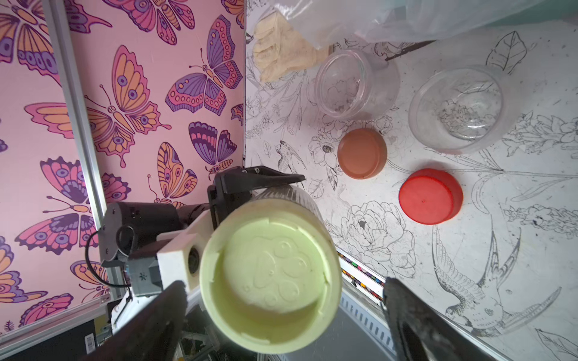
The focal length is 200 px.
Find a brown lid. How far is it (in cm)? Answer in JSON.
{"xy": [362, 149], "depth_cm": 34.3}
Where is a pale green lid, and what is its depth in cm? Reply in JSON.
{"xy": [271, 276], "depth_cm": 12.0}
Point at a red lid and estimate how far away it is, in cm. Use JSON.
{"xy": [430, 192], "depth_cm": 26.8}
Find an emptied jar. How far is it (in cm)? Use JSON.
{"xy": [358, 79], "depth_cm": 24.8}
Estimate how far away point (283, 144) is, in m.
0.524
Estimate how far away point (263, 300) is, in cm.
12.2
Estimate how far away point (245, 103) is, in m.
0.651
